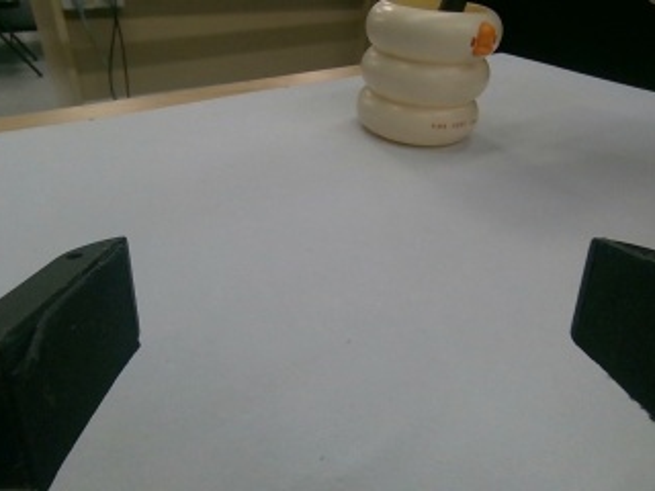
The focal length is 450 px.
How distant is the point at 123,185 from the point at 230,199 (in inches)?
2.80

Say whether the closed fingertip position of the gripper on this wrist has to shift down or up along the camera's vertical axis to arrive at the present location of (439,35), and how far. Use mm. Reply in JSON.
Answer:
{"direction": "up", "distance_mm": 149}

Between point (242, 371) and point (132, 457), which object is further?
point (242, 371)

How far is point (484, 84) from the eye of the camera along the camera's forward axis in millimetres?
347

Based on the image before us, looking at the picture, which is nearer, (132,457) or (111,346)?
(111,346)

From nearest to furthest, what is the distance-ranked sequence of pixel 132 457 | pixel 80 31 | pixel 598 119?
pixel 132 457
pixel 598 119
pixel 80 31

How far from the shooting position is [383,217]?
273 millimetres

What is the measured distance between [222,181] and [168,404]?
170 mm

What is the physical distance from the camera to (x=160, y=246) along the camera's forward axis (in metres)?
0.230

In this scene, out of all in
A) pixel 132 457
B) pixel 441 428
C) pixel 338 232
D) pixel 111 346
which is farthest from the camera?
pixel 338 232

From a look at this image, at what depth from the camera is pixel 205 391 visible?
0.532ft

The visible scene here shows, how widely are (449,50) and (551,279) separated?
7.01 inches

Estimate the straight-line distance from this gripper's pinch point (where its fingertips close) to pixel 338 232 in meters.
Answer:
0.143

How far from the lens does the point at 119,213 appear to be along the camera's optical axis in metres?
0.251

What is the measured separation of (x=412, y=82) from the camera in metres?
0.334

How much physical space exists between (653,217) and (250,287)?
26.9cm

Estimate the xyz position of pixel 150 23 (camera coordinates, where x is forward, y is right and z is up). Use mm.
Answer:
(1356, -554, 693)

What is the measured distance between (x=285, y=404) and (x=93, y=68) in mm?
1516

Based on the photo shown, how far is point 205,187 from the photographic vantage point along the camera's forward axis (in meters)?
0.285

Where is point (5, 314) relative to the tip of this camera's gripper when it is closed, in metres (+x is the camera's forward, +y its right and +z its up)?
(-0.050, -0.051, -0.008)

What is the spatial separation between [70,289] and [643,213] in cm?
34.3

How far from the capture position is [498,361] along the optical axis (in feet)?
0.614

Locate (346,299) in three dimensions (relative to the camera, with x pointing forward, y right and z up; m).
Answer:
(0.210, 0.009, -0.025)

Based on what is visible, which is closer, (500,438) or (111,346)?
(111,346)

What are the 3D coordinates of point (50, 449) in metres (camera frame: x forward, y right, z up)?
(0.063, -0.041, -0.030)

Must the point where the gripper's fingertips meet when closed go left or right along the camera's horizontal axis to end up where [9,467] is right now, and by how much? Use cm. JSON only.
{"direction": "left", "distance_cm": 4.8}

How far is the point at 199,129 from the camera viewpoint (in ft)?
1.188
